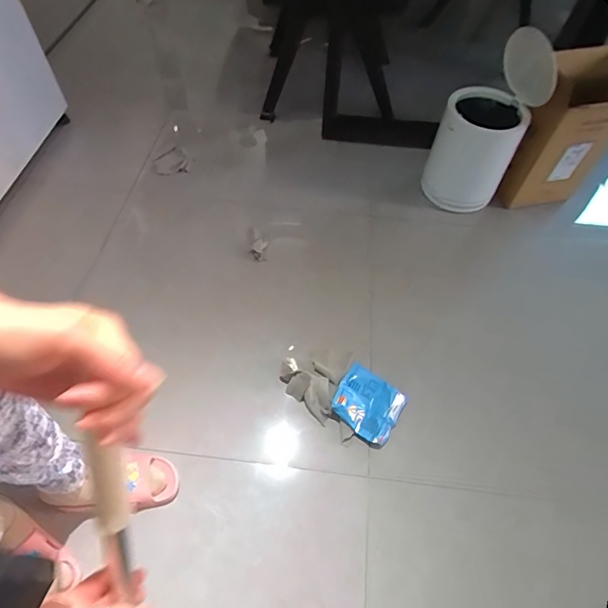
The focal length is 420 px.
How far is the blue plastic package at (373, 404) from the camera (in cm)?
98.6
